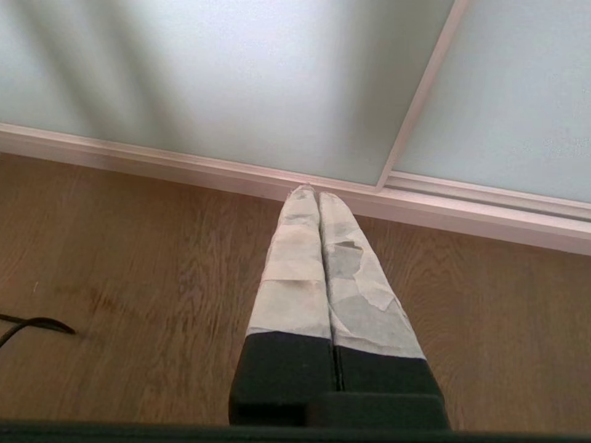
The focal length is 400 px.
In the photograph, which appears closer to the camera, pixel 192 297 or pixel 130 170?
pixel 192 297

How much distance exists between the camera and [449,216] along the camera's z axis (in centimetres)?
72.9

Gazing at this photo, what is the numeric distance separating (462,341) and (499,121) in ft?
1.227

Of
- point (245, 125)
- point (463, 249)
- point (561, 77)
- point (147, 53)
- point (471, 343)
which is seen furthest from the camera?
point (463, 249)

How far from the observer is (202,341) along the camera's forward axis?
662mm

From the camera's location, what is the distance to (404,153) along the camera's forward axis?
62.5 centimetres

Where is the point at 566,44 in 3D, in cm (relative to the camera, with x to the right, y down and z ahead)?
(27.8, -18.2, 41.5)

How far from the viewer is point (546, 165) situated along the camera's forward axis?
585mm

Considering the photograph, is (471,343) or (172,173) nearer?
(471,343)

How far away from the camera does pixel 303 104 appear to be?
1.825 feet

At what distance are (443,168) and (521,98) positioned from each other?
166 millimetres

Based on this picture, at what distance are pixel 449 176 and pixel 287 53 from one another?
336 mm

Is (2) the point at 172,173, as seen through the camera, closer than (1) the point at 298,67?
No

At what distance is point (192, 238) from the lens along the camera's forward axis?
740 mm

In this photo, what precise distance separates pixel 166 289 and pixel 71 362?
18.9 centimetres

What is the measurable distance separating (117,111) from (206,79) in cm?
20.0

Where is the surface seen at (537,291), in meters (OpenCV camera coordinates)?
(0.437, 0.127, 0.731)

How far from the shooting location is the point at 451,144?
0.579 m

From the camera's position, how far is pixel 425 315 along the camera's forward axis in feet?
2.311

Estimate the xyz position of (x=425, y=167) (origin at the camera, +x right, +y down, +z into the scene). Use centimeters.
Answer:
(20.6, -8.6, 64.0)

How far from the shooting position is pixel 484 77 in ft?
1.536

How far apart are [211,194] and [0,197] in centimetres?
41.7

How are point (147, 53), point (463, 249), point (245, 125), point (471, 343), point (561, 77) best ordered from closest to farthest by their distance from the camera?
point (561, 77) < point (147, 53) < point (245, 125) < point (471, 343) < point (463, 249)
